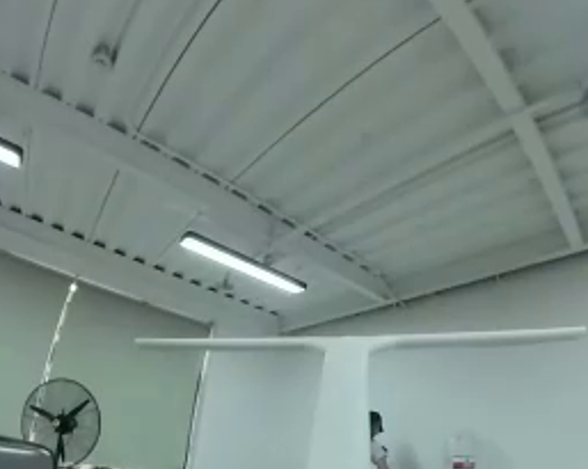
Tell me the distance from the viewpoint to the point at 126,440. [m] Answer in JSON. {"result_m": 3.094}
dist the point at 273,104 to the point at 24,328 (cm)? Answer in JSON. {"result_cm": 326.1}
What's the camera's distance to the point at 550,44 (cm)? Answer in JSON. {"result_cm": 128.0}
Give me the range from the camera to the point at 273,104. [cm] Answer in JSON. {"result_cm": 191.5}
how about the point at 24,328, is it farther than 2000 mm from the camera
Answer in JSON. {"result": true}
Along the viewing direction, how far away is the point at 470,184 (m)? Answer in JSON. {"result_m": 2.120}
